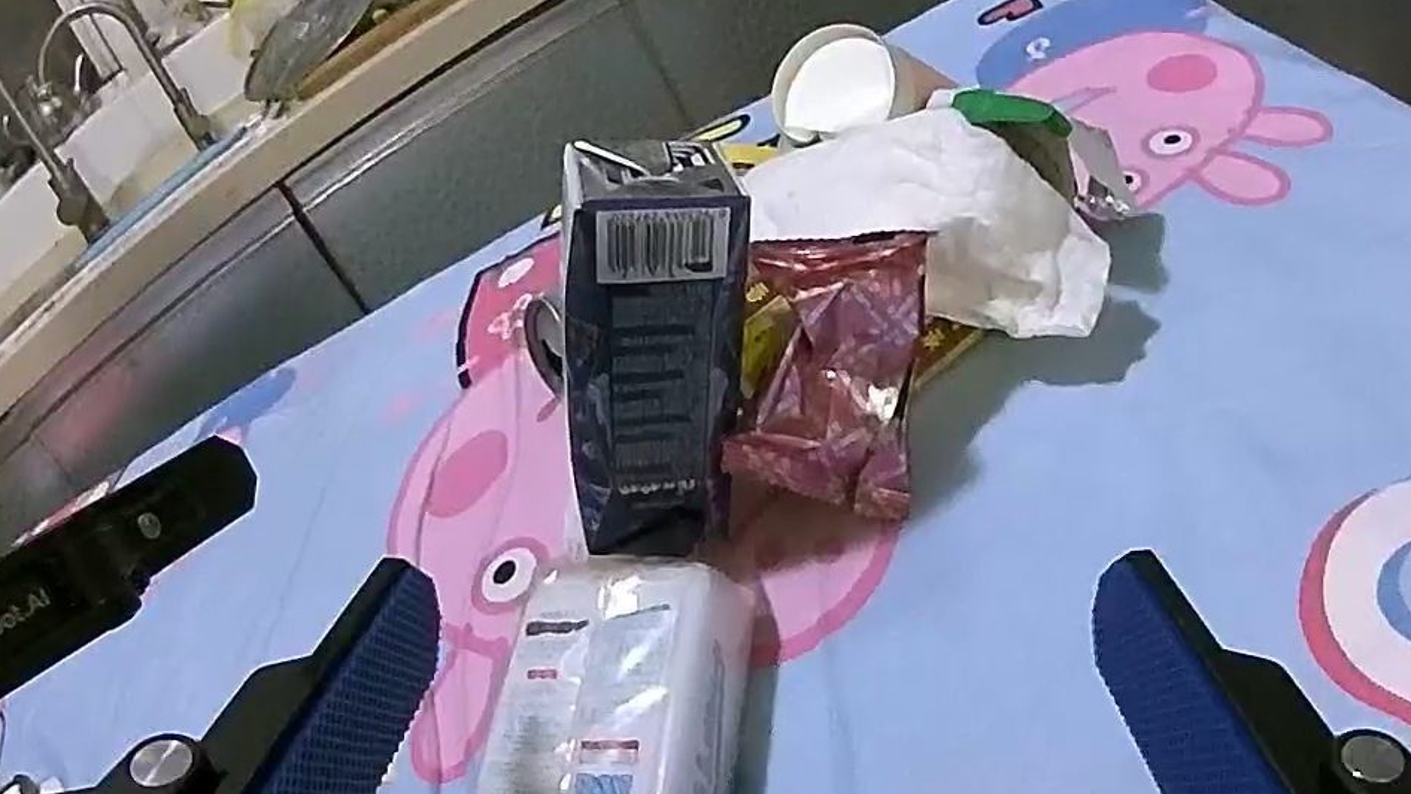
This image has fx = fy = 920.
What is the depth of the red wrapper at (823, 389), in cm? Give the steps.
Real span ≈ 7.6 cm
Edge pixels: (814, 500), (837, 242)
Span in the image = √((837 - 814)² + (500 - 242)²) = 259 px
Depth = focal length × real span / span in the image = 920 × 7.6 / 259 = 27.0 cm
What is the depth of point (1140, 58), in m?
0.395
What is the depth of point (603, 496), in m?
0.259
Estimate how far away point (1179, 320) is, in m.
0.271
